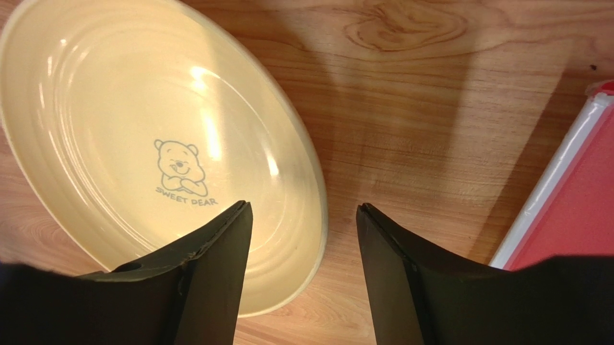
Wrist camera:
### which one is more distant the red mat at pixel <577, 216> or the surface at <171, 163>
surface at <171, 163>

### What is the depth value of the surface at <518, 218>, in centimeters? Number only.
12.7

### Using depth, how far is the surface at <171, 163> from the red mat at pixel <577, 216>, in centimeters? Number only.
20.0

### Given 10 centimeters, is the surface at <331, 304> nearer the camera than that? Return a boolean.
false

